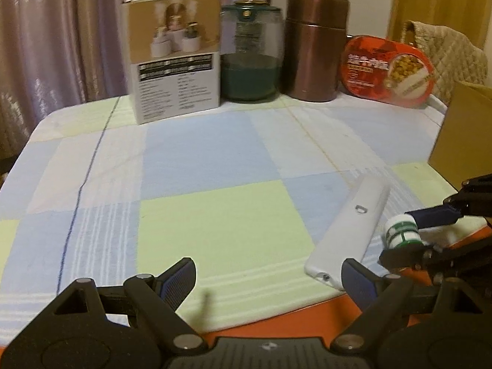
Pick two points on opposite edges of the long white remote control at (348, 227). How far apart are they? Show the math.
Real size ≈ 3.7 cm
Edge pixels: (334, 219), (370, 240)
Apparent size = √((370 − 334)² + (240 − 219)²) = 42 px
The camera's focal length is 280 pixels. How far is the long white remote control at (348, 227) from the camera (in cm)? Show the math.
Depth = focal length × real size / apparent size = 280 × 3.7 / 42 = 24.7 cm
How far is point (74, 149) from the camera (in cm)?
30.7
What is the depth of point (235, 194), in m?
0.269
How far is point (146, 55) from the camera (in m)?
0.305
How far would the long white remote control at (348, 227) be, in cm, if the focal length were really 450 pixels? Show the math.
Depth = focal length × real size / apparent size = 450 × 3.7 / 42 = 39.6 cm
